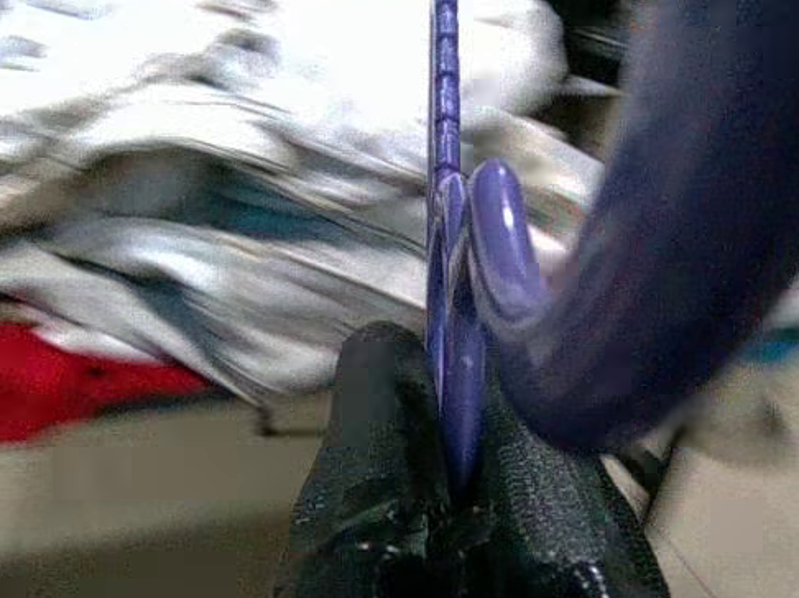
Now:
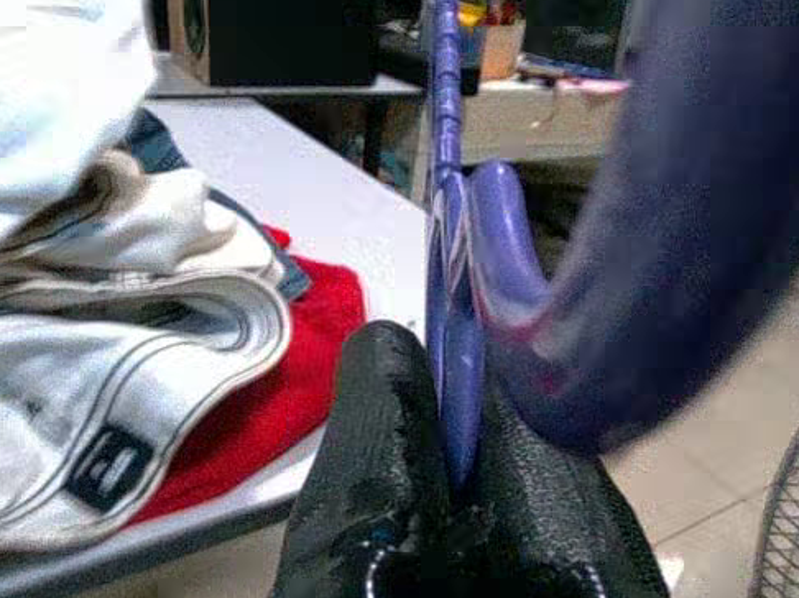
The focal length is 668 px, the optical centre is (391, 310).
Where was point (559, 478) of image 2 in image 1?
on the gripper
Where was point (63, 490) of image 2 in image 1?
hidden
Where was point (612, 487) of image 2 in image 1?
on the gripper
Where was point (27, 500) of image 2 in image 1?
hidden
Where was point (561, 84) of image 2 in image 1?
hidden
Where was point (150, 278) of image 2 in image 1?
hidden
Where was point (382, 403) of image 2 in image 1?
on the gripper
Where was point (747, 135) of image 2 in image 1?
on the gripper
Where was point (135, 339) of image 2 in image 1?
hidden
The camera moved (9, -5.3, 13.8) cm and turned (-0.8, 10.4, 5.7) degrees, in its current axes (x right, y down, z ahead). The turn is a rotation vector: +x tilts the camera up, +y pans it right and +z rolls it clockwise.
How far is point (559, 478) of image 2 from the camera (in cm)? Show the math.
In image 1: it moves with the camera, so can't triangulate
Depth by eye ≈ 6.2 cm
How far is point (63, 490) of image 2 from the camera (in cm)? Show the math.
In image 1: hidden, so can't triangulate
Depth by eye ≈ 24.0 cm
